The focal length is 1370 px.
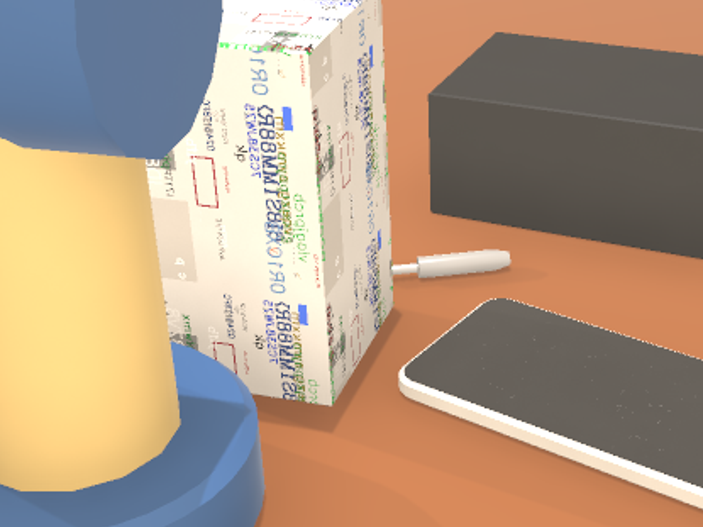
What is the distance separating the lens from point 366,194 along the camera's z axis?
0.52 metres

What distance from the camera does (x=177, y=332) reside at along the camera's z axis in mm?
517

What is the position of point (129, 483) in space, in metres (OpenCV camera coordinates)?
(-0.068, 0.067, 0.418)

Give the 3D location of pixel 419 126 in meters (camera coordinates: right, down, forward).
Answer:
(0.036, -0.074, 0.736)

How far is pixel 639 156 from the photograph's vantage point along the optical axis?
0.58m

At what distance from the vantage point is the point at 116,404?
16.13 inches

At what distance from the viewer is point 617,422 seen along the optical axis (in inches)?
18.81

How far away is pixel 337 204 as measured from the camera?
0.49m

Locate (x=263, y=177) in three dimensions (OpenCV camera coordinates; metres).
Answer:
(-0.030, -0.030, 0.470)

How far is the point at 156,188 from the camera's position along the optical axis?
0.49 meters

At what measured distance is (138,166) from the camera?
0.40m

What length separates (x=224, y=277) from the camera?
1.629 ft
